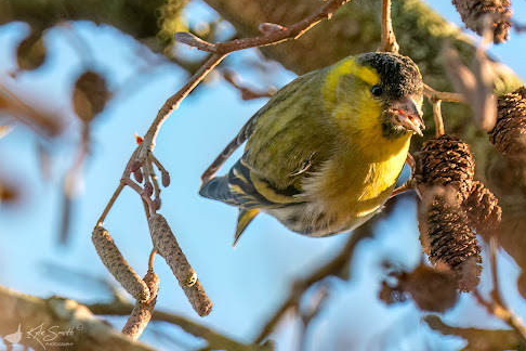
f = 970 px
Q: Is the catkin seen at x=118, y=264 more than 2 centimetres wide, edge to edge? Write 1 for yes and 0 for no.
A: 0
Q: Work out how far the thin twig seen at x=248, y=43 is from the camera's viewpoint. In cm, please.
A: 38.2 centimetres
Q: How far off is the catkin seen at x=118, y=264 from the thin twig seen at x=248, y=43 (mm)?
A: 99 millimetres
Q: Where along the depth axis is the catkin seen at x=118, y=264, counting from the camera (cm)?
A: 37.0 centimetres
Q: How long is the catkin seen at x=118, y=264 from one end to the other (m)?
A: 0.033 metres
